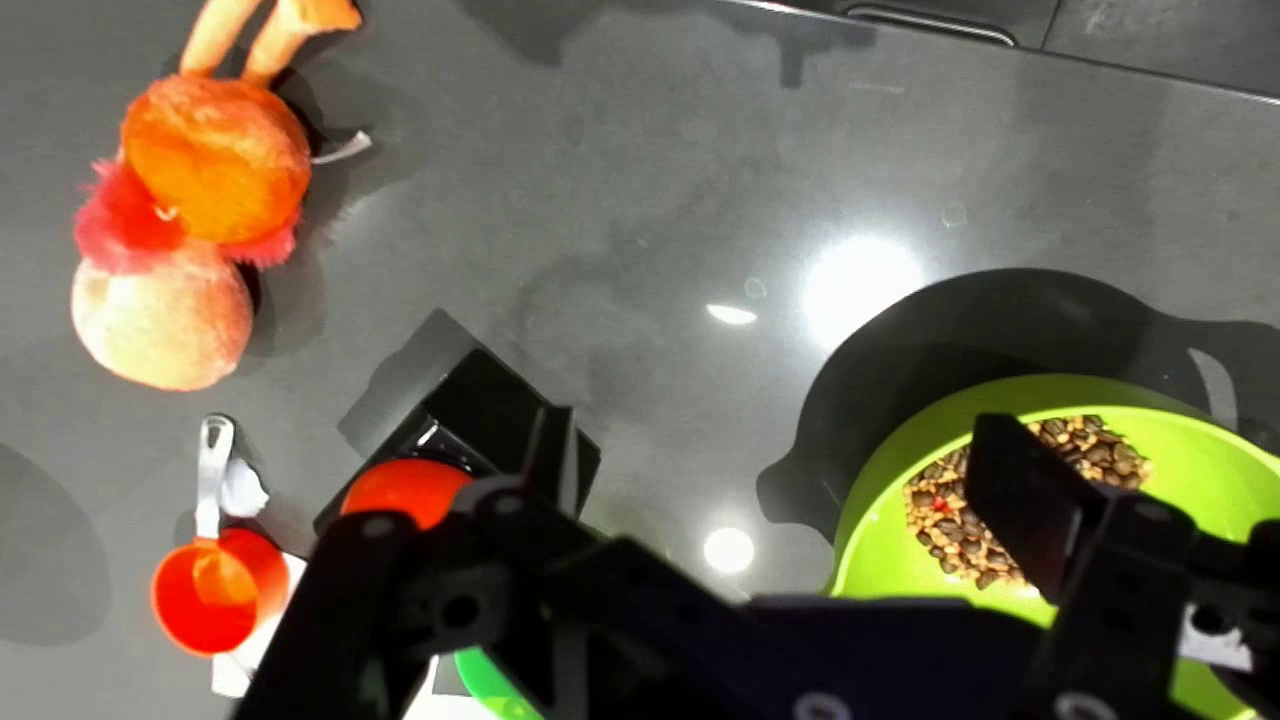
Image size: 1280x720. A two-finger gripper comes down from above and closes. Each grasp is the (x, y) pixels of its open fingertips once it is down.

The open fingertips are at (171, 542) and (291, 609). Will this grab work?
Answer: Yes

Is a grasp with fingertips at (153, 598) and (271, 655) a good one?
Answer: No

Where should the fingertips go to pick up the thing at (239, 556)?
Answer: [[178, 529], [282, 619]]

